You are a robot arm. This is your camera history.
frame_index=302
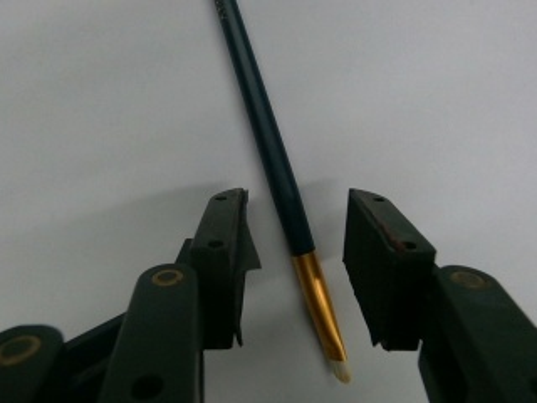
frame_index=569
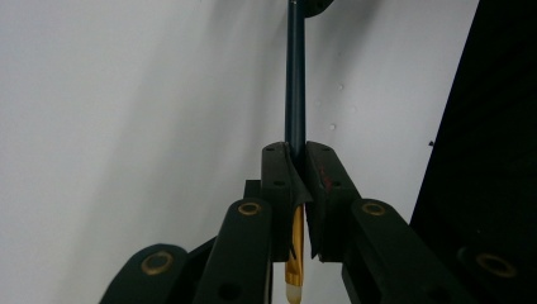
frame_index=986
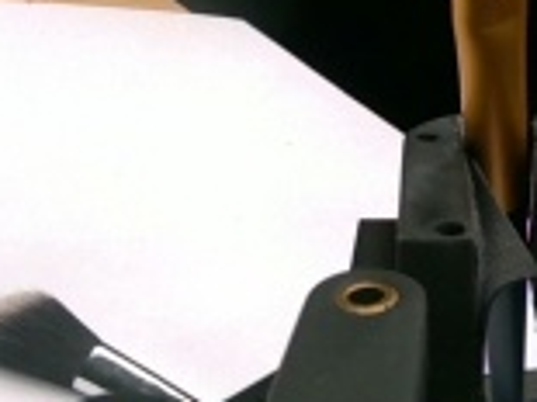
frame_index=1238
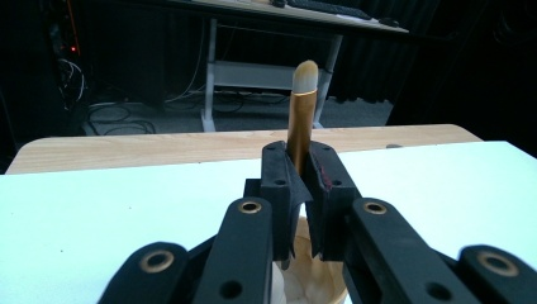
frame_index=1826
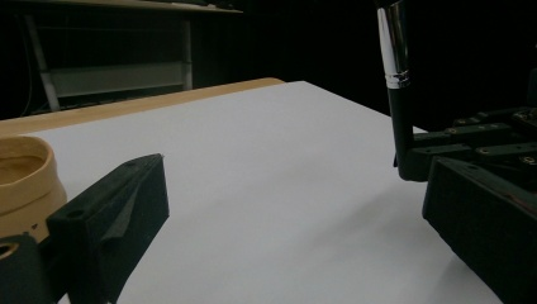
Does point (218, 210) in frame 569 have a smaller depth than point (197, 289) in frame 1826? yes
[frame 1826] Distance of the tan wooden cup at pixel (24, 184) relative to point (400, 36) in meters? about 0.239 m
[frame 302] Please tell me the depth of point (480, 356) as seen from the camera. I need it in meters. about 0.050 m
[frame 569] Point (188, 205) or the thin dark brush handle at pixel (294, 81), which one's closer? the thin dark brush handle at pixel (294, 81)
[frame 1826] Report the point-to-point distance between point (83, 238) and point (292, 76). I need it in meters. about 1.654 m
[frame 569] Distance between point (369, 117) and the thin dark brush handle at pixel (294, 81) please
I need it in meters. about 0.078 m
